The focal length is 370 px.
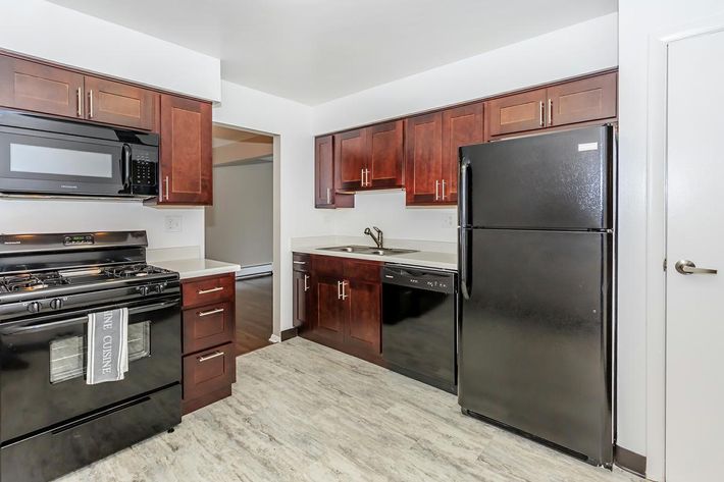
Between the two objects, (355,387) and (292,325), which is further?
(292,325)

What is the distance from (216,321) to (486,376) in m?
1.82

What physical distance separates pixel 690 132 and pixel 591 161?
0.42 meters

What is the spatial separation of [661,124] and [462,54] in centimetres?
150

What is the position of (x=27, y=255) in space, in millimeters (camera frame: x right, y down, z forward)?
(-2000, 85, 2221)

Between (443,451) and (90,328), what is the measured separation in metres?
2.00

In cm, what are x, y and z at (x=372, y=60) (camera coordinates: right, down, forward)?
(9, -144, 297)

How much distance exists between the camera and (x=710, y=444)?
1.73 m

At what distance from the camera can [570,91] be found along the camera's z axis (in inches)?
94.3

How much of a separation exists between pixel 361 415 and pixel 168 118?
2442mm

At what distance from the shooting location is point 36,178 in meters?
2.07

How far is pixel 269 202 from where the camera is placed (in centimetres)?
770

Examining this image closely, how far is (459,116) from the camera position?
2.93 meters

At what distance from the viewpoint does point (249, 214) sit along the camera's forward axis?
7469 mm

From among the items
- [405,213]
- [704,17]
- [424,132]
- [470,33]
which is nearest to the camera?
[704,17]

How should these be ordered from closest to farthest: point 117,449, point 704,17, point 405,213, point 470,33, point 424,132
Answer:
1. point 704,17
2. point 117,449
3. point 470,33
4. point 424,132
5. point 405,213

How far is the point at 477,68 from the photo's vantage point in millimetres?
2850

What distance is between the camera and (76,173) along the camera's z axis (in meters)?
2.20

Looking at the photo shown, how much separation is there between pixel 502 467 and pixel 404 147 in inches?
97.4

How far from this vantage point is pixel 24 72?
6.73 ft

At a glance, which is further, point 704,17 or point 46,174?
point 46,174

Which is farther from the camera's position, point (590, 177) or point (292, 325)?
point (292, 325)

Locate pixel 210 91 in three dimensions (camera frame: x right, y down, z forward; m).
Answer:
(-1.17, -1.15, 2.86)
